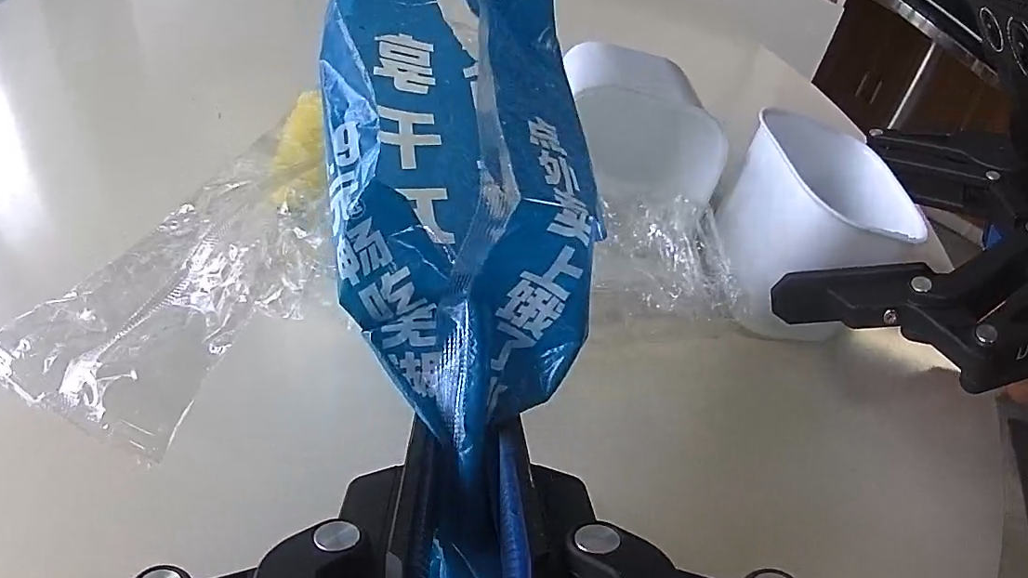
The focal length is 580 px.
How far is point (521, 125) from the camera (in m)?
0.117
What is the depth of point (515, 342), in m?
0.113
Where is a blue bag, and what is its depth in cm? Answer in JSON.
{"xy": [457, 163], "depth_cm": 11.4}
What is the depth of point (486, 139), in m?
0.116
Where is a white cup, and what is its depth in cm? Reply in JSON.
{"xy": [814, 200], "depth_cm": 13.9}
